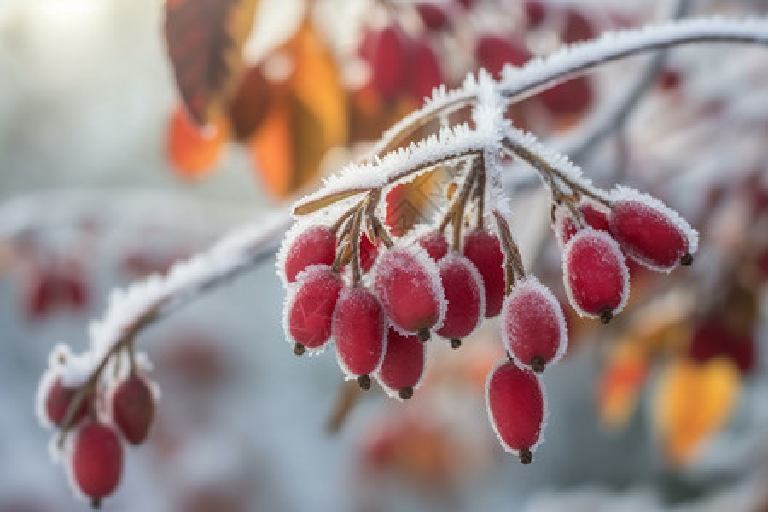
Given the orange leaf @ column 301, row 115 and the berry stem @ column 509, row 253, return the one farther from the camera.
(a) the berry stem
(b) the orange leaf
b
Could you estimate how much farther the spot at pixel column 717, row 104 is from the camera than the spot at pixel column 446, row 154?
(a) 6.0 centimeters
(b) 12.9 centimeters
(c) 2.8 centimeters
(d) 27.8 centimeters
d
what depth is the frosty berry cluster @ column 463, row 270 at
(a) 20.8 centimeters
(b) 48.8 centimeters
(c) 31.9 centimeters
a
